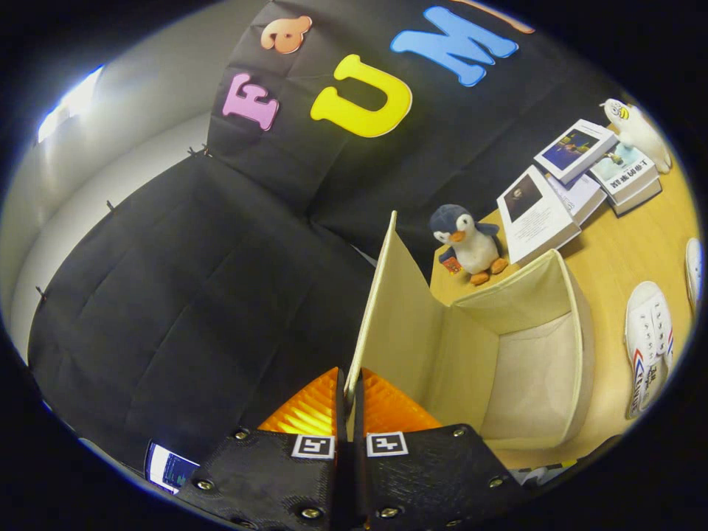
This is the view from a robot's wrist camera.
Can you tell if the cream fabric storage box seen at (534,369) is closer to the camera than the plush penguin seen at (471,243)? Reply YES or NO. YES
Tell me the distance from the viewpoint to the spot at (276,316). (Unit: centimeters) About 83 cm
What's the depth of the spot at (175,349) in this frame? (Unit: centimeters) About 61 cm
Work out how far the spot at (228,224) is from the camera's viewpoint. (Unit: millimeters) About 905 mm
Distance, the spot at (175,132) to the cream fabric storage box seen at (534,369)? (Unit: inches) About 102 in
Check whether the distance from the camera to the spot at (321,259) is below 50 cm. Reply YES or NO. NO
